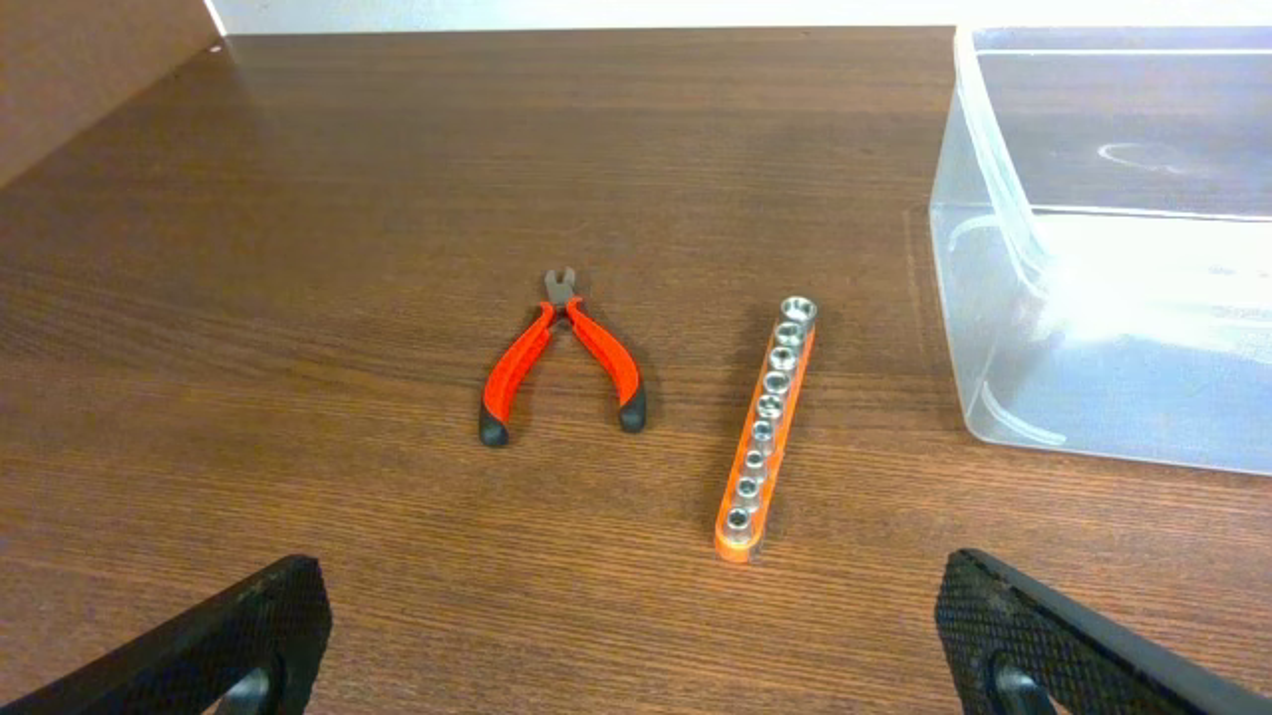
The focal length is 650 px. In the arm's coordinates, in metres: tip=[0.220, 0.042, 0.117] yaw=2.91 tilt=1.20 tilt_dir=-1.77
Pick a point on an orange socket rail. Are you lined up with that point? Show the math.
Orange socket rail: at (740, 535)
Spot straight below the gripper: below the picture
Error right in the picture ≈ 0.028 m
Error up in the picture ≈ 0.069 m
Picture right, in the arm's axes = (cos(yaw), sin(yaw)) = (cos(2.91), sin(2.91)) = (-0.973, 0.230)
Picture up, in the arm's axes = (-sin(yaw), cos(yaw)) = (-0.230, -0.973)
Move = error right × picture right + error up × picture up = 0.028 × (-0.973, 0.230) + 0.069 × (-0.230, -0.973) = (-0.043, -0.061) m
Goal = tip + move = (0.220, 0.042) + (-0.043, -0.061) = (0.177, -0.019) m
Distance to move = √((-0.043)² + (-0.061)²) = 0.075 m
Lined up (within 0.02 m)? 0.075 ≥ 0.02, so no
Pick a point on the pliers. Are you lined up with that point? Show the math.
Pliers: at (563, 306)
Spot straight below the gripper: below the picture
Error right in the picture ≈ -0.046 m
Error up in the picture ≈ 0.197 m
Picture right, in the arm's axes = (cos(yaw), sin(yaw)) = (cos(2.91), sin(2.91)) = (-0.973, 0.230)
Picture up, in the arm's axes = (-sin(yaw), cos(yaw)) = (-0.230, -0.973)
Move = error right × picture right + error up × picture up = -0.046 × (-0.973, 0.230) + 0.197 × (-0.230, -0.973) = (-0.001, -0.202) m
Goal = tip + move = (0.220, 0.042) + (-0.001, -0.202) = (0.219, -0.160) m
Distance to move = √((-0.001)² + (-0.202)²) = 0.202 m
Lined up (within 0.02 m)? 0.202 ≥ 0.02, so no
